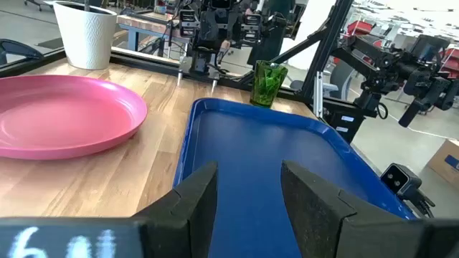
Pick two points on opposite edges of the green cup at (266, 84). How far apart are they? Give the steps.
True size ≈ 7.1 cm
Endpoints: (254, 82), (279, 86)
Size in the image = √((279 − 254)² + (86 − 82)²) = 25 px
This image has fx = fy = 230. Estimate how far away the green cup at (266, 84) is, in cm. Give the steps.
Depth = focal length × true size / size in the image = 230 × 7.1 / 25 = 65.3 cm
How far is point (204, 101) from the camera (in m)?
0.552
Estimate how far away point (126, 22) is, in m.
1.628
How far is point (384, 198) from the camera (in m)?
0.391
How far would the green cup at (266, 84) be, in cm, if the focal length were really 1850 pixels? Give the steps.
Depth = focal length × true size / size in the image = 1850 × 7.1 / 25 = 525.4 cm
